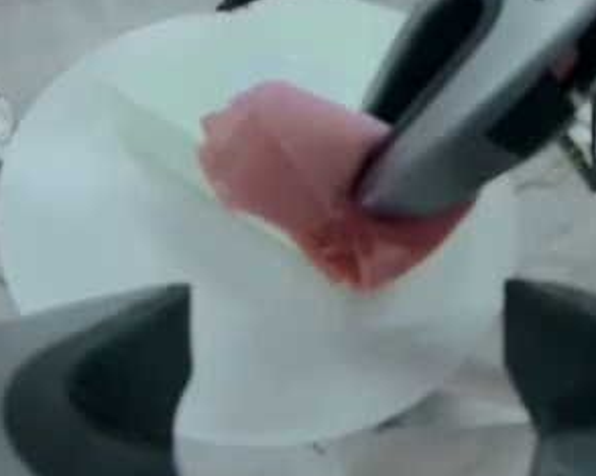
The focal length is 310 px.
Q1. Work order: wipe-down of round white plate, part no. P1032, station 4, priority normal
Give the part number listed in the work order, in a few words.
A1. Part no. P1032

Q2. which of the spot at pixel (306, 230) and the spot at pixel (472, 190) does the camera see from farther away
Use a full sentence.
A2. Between the spot at pixel (306, 230) and the spot at pixel (472, 190), the greater distance from the camera belongs to the spot at pixel (306, 230).

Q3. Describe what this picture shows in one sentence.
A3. A grey and black gripper holds a crumpled pink piece of what looks like cloth over a pale, flat-sided object on a round white surface, with dark gripper fingers at the lower edges.

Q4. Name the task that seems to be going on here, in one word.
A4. Wiping

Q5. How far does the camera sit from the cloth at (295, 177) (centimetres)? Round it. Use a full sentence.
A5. The camera is separated from the cloth at (295, 177) by 11 centimetres.

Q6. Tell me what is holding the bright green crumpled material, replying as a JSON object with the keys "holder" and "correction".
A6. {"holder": "a grey and black gripper", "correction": "the crumpled material is pink, not bright green"}

